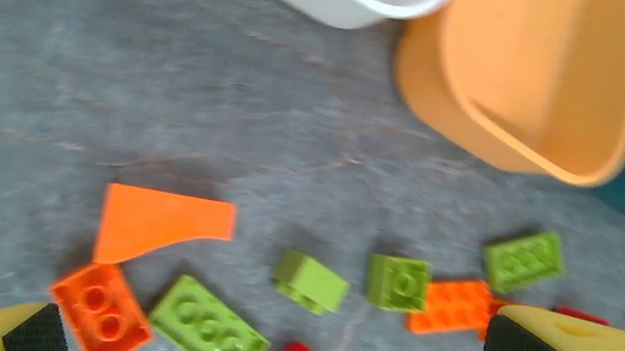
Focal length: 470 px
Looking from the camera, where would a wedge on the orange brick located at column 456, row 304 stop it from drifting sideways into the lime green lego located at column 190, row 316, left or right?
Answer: Left
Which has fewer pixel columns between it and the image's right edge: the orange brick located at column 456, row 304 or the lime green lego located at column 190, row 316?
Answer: The orange brick
